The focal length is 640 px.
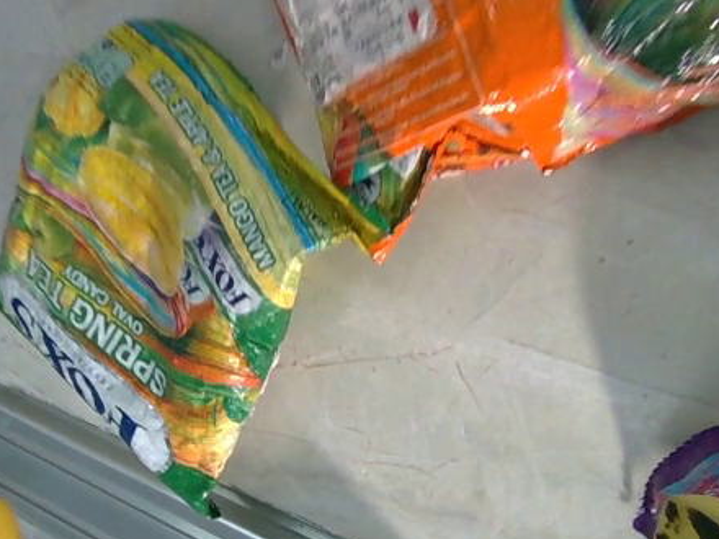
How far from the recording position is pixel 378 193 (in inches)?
6.74

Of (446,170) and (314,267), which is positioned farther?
(314,267)

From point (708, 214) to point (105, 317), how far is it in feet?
0.60

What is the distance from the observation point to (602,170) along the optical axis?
6.82 inches

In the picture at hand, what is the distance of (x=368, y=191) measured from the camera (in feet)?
0.56

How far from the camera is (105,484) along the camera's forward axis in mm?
276

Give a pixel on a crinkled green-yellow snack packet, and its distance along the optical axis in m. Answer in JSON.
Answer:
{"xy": [146, 245], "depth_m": 0.196}

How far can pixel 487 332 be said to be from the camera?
0.640 feet

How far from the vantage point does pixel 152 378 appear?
0.693 ft

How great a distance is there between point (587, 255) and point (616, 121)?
4.3 centimetres

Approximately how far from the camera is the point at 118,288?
0.684ft

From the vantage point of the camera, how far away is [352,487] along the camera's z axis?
0.23 meters

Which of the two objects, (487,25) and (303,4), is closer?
(487,25)

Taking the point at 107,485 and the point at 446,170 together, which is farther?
the point at 107,485

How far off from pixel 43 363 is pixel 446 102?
0.22 metres

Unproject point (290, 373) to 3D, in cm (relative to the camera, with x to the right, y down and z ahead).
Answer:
(-2.5, 3.7, 22.7)

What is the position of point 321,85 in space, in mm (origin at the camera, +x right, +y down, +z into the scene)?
(-10, -47, 167)

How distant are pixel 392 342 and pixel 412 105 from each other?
0.281 ft
